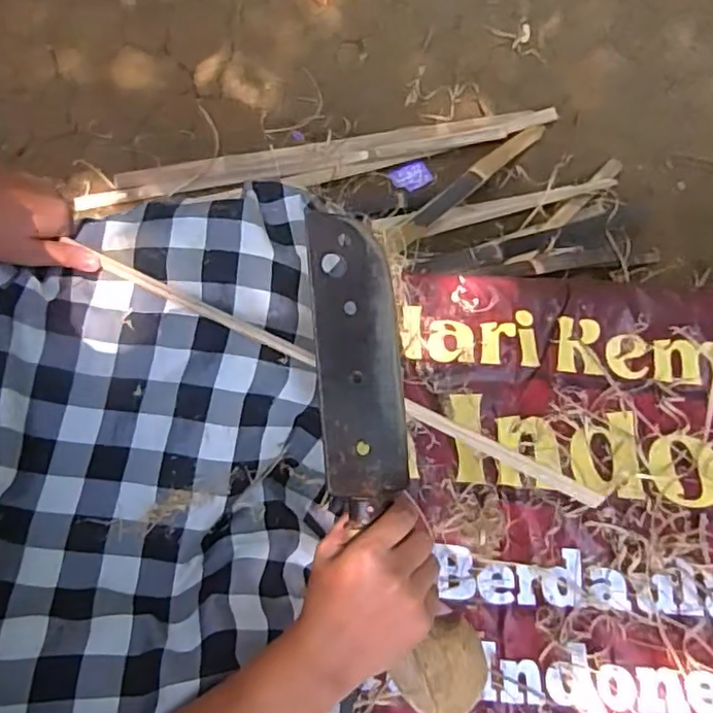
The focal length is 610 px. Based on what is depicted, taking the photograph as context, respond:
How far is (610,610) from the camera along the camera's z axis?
0.66 meters

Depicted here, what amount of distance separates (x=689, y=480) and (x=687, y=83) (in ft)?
3.64

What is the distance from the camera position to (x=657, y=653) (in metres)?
0.65

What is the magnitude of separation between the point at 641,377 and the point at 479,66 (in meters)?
0.94

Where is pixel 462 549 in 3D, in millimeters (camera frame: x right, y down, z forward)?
(108, 206, 661)

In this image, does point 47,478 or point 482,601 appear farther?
point 482,601

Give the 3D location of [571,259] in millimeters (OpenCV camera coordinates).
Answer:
(385, -175, 1200)

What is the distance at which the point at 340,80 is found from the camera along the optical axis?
1379 mm

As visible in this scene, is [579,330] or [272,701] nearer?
[272,701]

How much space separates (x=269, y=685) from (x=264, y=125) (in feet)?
3.81

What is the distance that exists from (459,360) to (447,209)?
526 millimetres

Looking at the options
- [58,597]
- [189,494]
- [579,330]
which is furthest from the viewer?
[579,330]

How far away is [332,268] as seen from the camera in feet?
1.55

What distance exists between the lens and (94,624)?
418mm

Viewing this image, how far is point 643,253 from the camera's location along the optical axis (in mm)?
1298

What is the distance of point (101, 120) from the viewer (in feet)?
4.21

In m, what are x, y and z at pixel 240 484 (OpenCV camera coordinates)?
(-0.100, 0.109, 0.505)

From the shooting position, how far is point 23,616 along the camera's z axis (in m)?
0.40

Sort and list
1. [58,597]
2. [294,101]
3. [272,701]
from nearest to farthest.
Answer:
1. [272,701]
2. [58,597]
3. [294,101]

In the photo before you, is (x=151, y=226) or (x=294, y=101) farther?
(x=294, y=101)

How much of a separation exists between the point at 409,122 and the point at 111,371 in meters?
1.06

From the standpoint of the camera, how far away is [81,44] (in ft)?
4.43

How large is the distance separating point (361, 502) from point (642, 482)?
0.41m
